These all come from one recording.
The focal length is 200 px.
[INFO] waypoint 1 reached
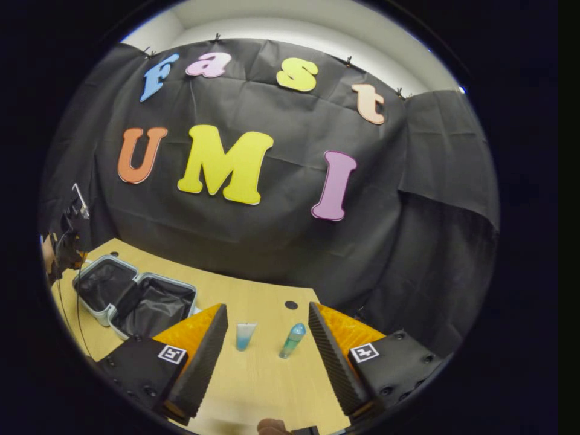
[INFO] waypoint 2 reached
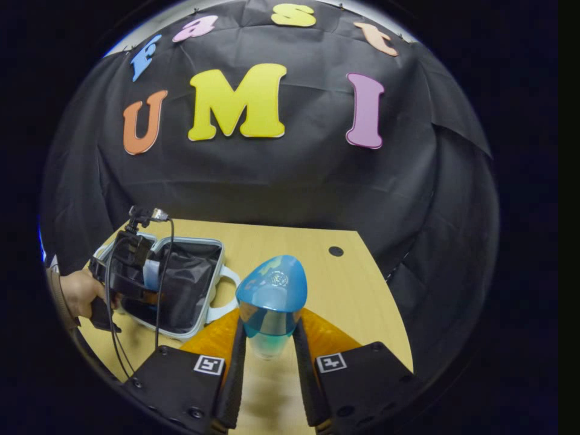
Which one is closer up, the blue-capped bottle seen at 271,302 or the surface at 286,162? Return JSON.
{"result": "blue-capped bottle seen at 271,302"}

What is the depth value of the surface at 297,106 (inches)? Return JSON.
{"result_in": 21.1}

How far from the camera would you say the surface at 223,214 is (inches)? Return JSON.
{"result_in": 28.9}

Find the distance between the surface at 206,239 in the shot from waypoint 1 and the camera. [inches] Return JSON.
{"result_in": 29.1}

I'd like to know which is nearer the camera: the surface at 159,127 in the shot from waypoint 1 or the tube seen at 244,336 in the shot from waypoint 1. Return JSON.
{"result": "tube seen at 244,336 in the shot from waypoint 1"}

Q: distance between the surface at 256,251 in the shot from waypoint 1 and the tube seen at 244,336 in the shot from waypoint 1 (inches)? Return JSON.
{"result_in": 17.8}

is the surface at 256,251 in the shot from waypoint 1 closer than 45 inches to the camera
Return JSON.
{"result": true}

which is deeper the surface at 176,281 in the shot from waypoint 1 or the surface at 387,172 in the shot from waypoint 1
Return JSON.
{"result": "surface at 387,172 in the shot from waypoint 1"}

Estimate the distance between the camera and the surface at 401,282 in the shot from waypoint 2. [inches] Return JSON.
{"result_in": 36.6}

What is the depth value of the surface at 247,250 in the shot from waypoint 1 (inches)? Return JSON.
{"result_in": 30.6}

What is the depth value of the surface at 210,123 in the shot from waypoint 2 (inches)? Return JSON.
{"result_in": 22.0}

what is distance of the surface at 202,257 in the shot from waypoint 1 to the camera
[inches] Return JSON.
{"result_in": 29.7}

